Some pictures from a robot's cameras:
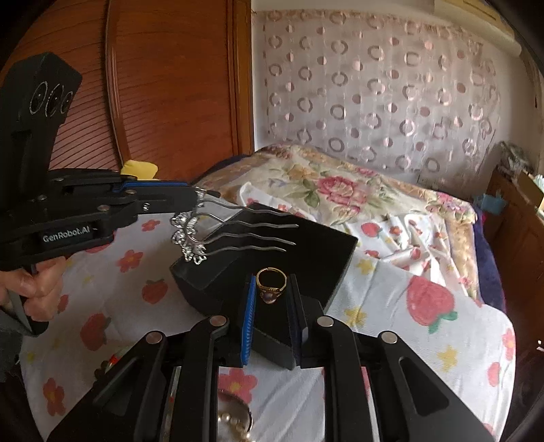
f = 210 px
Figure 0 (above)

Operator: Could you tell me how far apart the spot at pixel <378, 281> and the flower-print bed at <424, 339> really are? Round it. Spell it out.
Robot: nine centimetres
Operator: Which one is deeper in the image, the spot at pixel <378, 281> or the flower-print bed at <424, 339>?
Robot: the spot at pixel <378, 281>
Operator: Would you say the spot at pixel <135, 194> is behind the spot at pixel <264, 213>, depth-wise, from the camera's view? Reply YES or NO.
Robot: NO
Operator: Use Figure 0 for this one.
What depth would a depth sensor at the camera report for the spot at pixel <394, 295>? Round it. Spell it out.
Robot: twenty centimetres
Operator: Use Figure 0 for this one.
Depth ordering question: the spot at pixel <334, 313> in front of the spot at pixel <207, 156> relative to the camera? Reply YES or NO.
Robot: YES
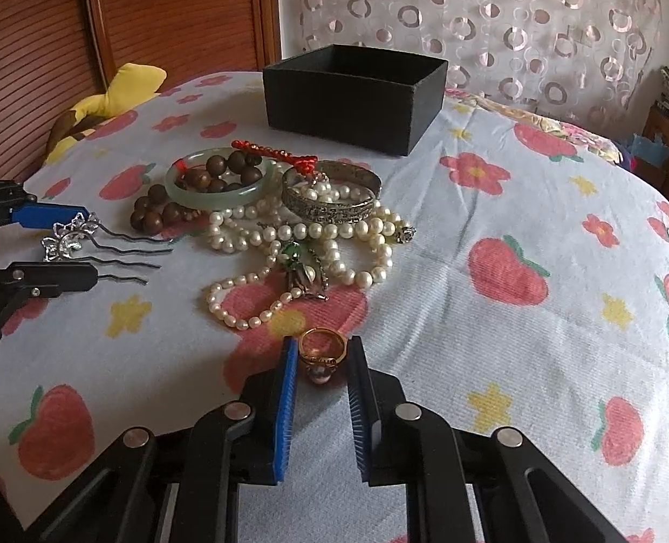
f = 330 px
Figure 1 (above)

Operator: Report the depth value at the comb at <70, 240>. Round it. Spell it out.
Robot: seventeen centimetres
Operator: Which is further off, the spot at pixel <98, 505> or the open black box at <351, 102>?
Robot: the open black box at <351, 102>
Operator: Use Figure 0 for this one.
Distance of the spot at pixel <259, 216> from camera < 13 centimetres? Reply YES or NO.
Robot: NO
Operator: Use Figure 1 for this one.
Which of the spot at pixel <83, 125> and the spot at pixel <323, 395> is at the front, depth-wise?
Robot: the spot at pixel <323, 395>
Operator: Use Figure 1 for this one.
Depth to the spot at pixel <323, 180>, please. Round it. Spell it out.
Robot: eighteen centimetres
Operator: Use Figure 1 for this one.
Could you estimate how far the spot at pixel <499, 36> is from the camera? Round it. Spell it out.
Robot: one hundred thirty-seven centimetres
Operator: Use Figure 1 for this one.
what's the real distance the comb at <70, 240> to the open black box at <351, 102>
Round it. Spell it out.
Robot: twenty-two centimetres
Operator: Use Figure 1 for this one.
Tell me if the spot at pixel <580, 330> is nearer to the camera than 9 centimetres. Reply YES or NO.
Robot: NO
